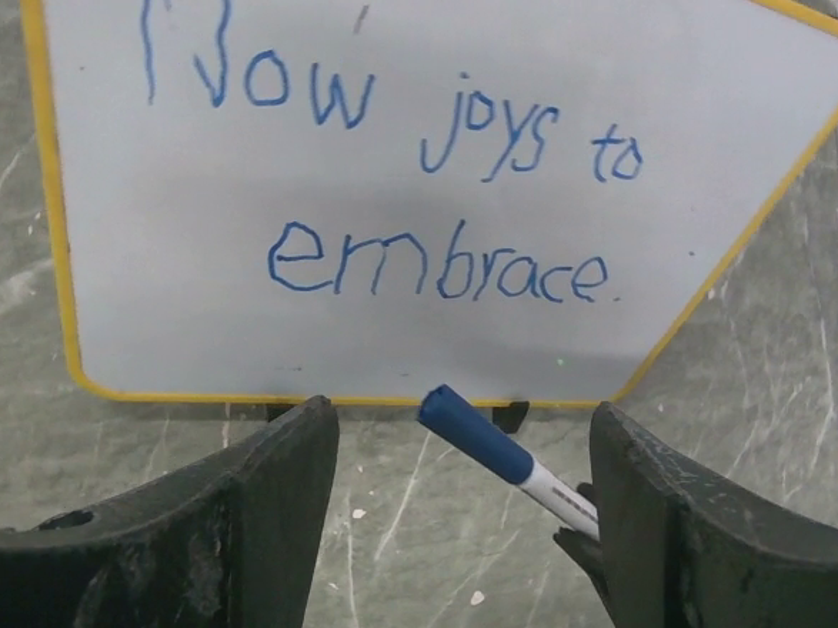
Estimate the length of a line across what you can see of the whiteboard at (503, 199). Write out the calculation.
Actual span: about 35.0 cm
Opposite edges: (49, 199), (775, 199)
Span in the image = 775 - 49 = 726 px
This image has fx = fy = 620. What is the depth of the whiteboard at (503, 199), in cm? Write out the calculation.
Depth = focal length * actual span / span in the image = 620 * 35.0 / 726 = 29.9 cm
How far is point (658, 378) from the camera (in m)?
0.523
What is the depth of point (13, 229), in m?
0.335
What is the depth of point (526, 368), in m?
0.402
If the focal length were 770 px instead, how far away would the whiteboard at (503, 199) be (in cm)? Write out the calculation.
Depth = focal length * actual span / span in the image = 770 * 35.0 / 726 = 37.1 cm
